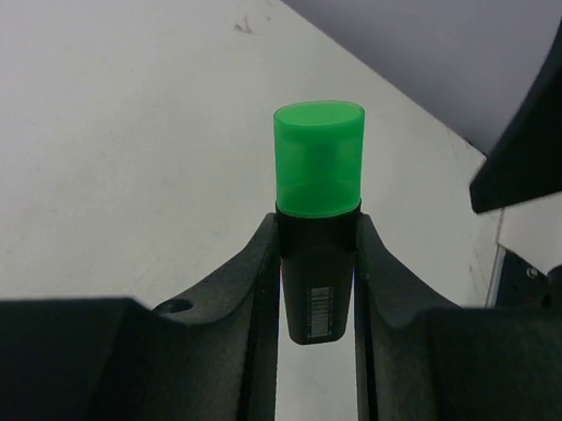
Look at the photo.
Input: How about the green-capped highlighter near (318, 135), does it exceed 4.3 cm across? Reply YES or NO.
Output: NO
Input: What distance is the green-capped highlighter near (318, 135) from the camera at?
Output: ~114 mm
